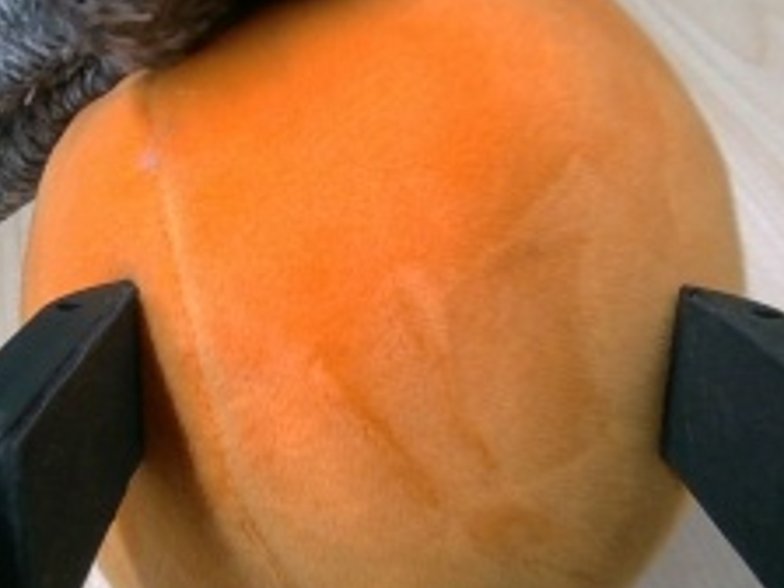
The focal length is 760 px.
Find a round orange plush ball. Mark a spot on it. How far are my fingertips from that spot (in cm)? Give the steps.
Where the fingertips would meet: pixel (388, 317), depth ≈ 11.2 cm
Round orange plush ball: pixel (404, 197), depth ≈ 9.6 cm
Ahead = object depth − fingertip depth = 9.6 − 11.2 = -1.6 cm
Right of the fingertips ≈ 0.1 cm
Down from the fingertips ≈ -1.6 cm
Total distance = √(ahead² + right² + down²) = √((-1.6)² + 0.1² + (-1.6)²) = 2.3 cm
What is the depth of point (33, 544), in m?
0.064
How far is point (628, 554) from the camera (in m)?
0.098
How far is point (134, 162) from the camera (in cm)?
11.2
